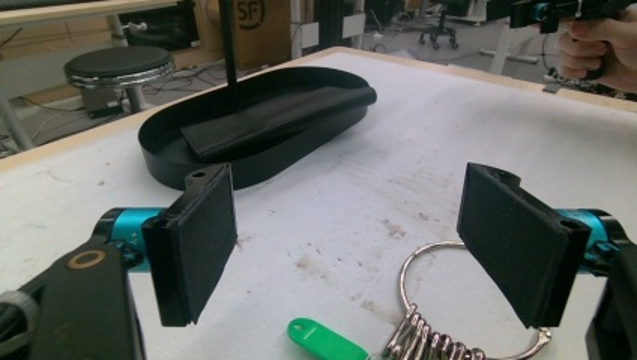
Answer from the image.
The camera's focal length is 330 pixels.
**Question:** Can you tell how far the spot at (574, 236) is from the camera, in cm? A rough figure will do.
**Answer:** Around 7 centimeters

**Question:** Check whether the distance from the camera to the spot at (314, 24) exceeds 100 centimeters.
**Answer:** Yes

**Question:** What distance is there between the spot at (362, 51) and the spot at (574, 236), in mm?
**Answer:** Around 709 millimeters

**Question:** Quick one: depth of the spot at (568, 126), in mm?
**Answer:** Around 402 millimeters

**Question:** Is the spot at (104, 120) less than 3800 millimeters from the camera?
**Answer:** Yes

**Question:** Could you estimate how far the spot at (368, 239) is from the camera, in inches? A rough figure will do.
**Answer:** Around 10 inches

